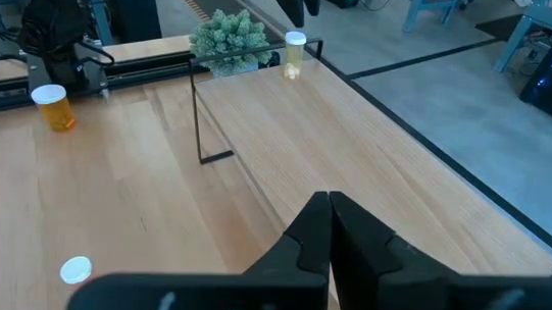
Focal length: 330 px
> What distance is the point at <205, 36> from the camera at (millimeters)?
634 mm
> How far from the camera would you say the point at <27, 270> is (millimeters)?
398 mm
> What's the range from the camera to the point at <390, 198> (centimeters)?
31.4 cm
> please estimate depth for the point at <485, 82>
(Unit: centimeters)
250.5 cm
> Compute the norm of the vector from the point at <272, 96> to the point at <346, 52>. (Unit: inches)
98.7 in
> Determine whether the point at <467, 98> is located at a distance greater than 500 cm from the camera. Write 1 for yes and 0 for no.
0
